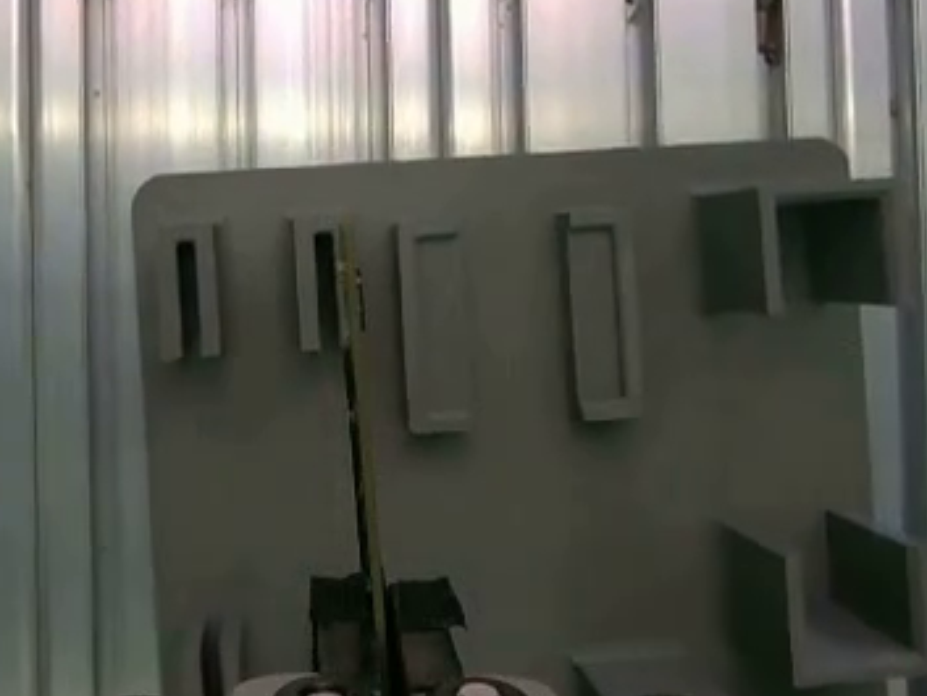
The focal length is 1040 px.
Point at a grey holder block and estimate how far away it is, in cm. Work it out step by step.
Pixel: (823, 615)
Opposite edges: (725, 607), (922, 593)
Span in pixels = sqrt((922 - 725)^2 + (607 - 593)^2) = 197 px
Physical span: about 4.9 cm
Depth = focal length * physical span / span in pixels = 1040 * 4.9 / 197 = 25.9 cm
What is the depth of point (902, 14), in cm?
31.5
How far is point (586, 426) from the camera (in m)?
0.295
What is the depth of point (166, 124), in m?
0.304
